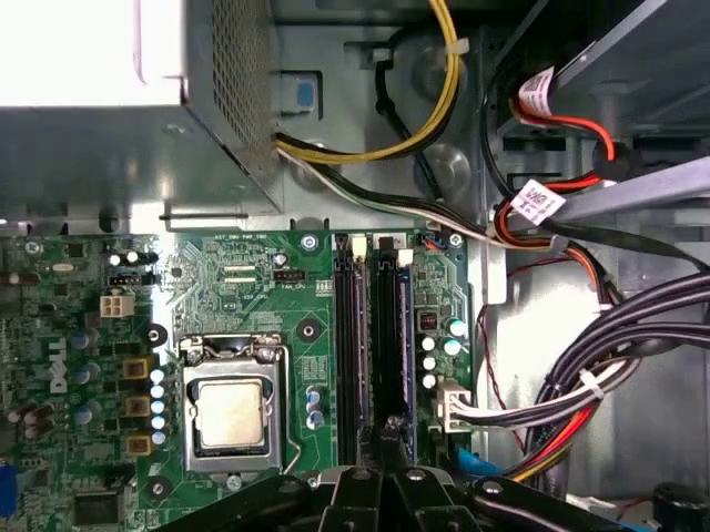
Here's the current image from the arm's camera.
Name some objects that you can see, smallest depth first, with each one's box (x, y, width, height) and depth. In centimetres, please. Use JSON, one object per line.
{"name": "red cable", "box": [518, 101, 98, 60], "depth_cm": 14.7}
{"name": "red cable", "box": [545, 173, 57, 19], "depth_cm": 16.3}
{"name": "black cable bundle", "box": [526, 273, 184, 176], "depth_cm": 16.6}
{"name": "red cable", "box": [537, 407, 59, 53], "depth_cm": 17.1}
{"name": "silver CPU processor", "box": [183, 335, 104, 138], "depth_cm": 20.9}
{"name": "green motherboard", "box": [0, 229, 474, 303], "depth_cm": 21.1}
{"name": "black cable bundle", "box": [312, 163, 173, 72], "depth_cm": 21.5}

